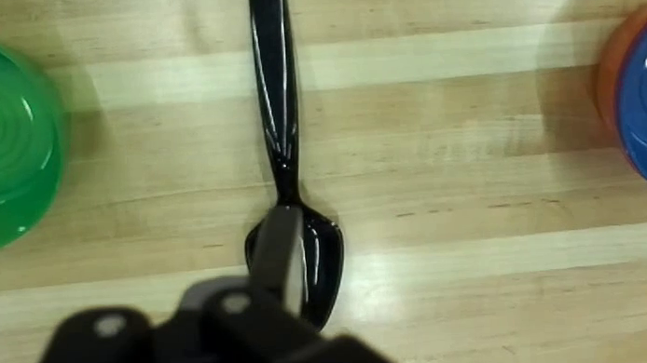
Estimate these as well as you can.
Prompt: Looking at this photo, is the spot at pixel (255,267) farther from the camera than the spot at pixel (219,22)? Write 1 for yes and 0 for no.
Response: 0

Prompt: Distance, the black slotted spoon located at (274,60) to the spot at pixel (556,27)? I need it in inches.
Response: 6.4

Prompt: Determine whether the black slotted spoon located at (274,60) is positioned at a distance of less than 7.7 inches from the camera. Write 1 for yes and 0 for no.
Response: 0

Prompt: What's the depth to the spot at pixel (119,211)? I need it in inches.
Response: 16.2

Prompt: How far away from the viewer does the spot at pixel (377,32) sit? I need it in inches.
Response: 15.1

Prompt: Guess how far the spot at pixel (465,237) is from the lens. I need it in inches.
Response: 16.7

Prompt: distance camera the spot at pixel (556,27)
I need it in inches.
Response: 15.2

